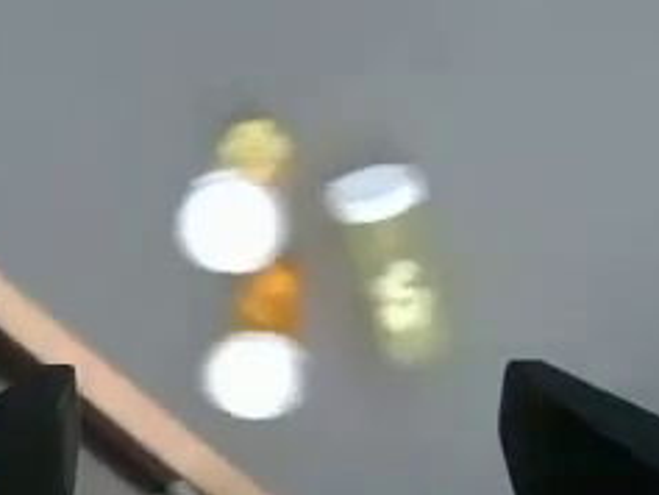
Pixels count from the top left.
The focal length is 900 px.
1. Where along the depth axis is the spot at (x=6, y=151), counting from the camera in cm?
29.1 centimetres from the camera.
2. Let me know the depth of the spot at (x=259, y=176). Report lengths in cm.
Estimated at 28.3 centimetres.
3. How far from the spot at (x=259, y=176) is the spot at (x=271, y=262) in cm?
3.0 centimetres or so.
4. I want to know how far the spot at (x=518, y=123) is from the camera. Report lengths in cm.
The spot at (x=518, y=123) sits about 27.9 centimetres away.
